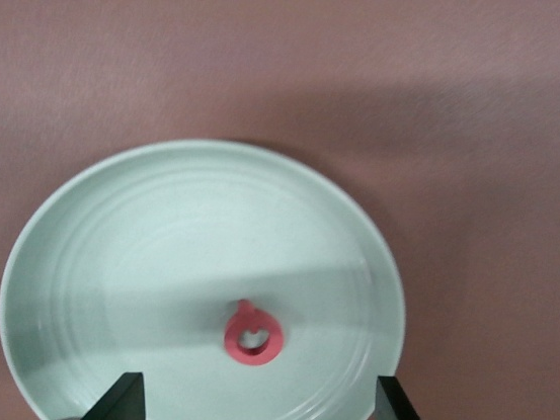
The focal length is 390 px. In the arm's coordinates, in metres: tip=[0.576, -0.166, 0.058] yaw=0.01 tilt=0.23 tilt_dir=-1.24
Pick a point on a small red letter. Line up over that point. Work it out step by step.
Small red letter: pixel (252, 340)
Going straight down, the gripper lands at: (259, 327)
Offset right in the image: about -0.004 m
Offset up in the image: about -0.011 m
Image right, in the arm's axes = (cos(yaw), sin(yaw)) = (cos(0.01), sin(0.01)) = (1.000, 0.010)
Image up, in the arm's axes = (-sin(yaw), cos(yaw)) = (-0.010, 1.000)
Move = offset right * image right + offset up * image up = -0.004 * (1.000, 0.010) + (-0.011) * (-0.010, 1.000) = (-0.004, -0.011) m
Goal = tip + move = (0.576, -0.166) + (-0.004, -0.011) = (0.572, -0.177) m
Distance to move = sqrt((-0.004)^2 + (-0.011)^2) = 0.012 m
Already lined up (within 0.02 m)? 0.012 < 0.02, so yes
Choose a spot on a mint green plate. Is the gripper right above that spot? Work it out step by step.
Mint green plate: pixel (161, 232)
Going straight down, the gripper lands at: (259, 327)
Offset right in the image: about -0.047 m
Offset up in the image: about 0.056 m
Image right, in the arm's axes = (cos(yaw), sin(yaw)) = (cos(0.01), sin(0.01)) = (1.000, 0.010)
Image up, in the arm's axes = (-sin(yaw), cos(yaw)) = (-0.010, 1.000)
Move = offset right * image right + offset up * image up = -0.047 * (1.000, 0.010) + 0.056 * (-0.010, 1.000) = (-0.048, 0.056) m
Goal = tip + move = (0.576, -0.166) + (-0.048, 0.056) = (0.528, -0.110) m
Distance to move = sqrt((-0.048)^2 + 0.056^2) = 0.074 m
Lined up (within 0.02 m)? 0.074 >= 0.02, so no
